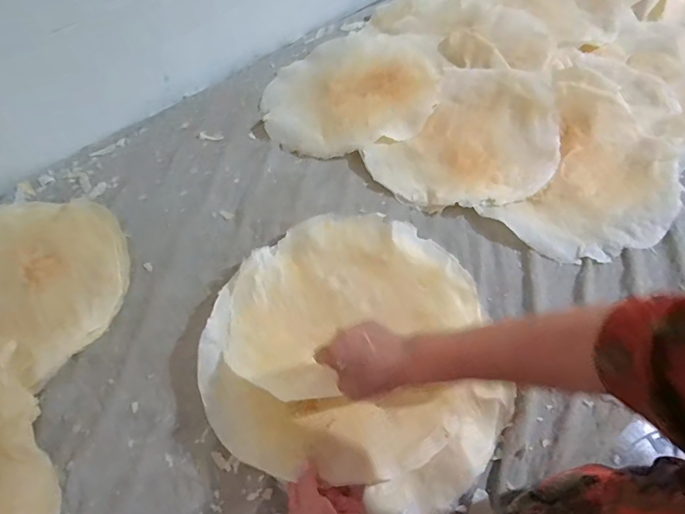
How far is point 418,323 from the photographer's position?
2.065 feet

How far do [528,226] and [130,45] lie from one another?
824mm

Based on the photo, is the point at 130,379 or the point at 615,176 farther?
the point at 615,176

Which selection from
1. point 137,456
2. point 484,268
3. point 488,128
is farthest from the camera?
point 488,128

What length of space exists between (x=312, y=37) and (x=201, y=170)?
47.2cm

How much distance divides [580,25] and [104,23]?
995 mm

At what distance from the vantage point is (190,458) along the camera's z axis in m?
0.54

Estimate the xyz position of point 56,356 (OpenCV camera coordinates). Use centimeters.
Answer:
(-41.6, 14.5, 61.6)

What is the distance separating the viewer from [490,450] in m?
0.53

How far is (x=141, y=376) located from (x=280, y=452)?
0.25 meters

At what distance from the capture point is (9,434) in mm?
554

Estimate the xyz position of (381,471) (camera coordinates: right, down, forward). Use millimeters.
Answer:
(46, 257, 507)

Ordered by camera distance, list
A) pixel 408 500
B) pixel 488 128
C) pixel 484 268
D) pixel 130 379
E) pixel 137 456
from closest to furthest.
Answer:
1. pixel 408 500
2. pixel 137 456
3. pixel 130 379
4. pixel 484 268
5. pixel 488 128

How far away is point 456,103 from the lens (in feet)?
2.83

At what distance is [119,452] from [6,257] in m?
0.41

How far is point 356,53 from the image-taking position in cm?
96.5

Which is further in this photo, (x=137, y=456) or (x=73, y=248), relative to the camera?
(x=73, y=248)

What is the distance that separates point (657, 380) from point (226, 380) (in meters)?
0.45

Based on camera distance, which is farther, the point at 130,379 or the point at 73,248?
the point at 73,248

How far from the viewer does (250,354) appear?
0.57 metres

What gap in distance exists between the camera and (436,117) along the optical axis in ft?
2.75

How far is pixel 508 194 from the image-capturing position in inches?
28.84

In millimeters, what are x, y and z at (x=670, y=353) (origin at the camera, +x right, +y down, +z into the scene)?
(229, 67, 296)
